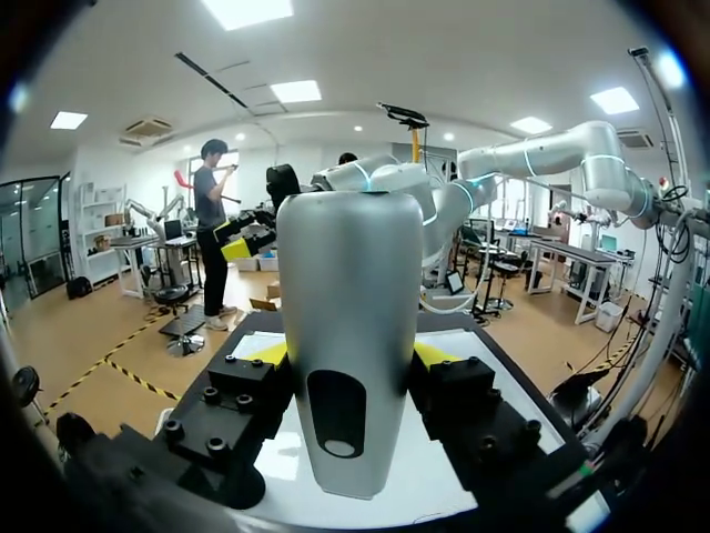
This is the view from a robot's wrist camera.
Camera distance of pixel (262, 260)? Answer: 3.66 m.
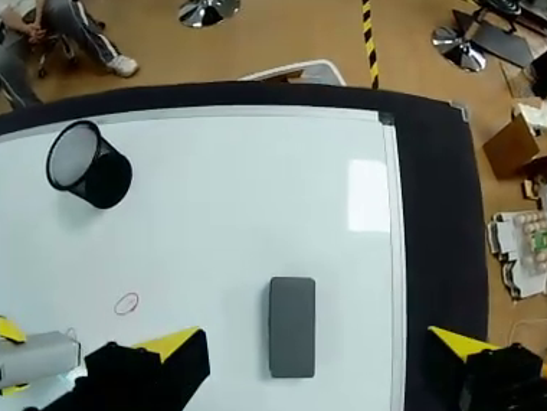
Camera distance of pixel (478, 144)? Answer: 1.26 m.
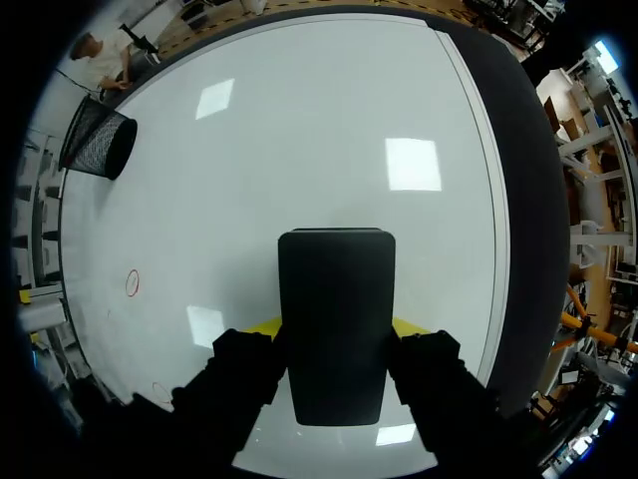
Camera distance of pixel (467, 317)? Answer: 0.12 m.
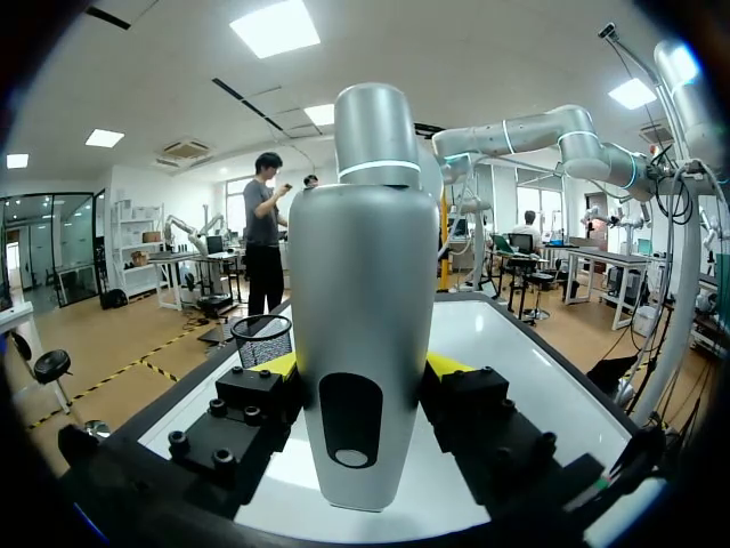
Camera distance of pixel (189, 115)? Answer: 2.04 m.
